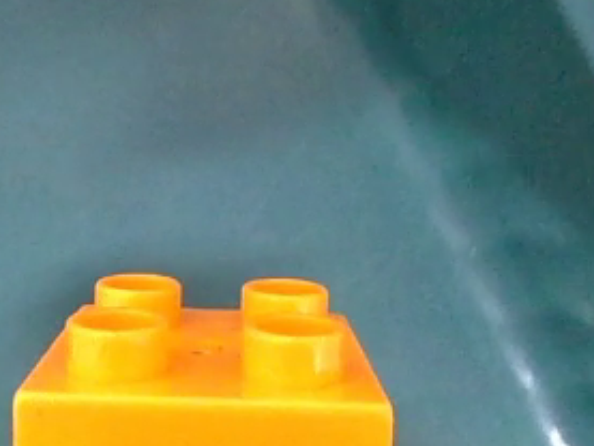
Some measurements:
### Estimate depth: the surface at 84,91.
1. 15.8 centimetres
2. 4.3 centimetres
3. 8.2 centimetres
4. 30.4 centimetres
1.

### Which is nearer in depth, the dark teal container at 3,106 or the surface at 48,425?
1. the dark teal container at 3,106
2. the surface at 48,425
2.

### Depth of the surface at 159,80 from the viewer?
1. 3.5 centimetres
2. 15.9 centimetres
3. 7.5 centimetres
2.

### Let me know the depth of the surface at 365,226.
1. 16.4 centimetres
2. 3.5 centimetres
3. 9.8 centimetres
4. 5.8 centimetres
1.

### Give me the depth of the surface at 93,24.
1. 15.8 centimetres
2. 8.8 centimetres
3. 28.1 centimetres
1.

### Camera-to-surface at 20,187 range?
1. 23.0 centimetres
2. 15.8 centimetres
2.

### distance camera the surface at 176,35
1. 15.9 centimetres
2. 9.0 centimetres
1.

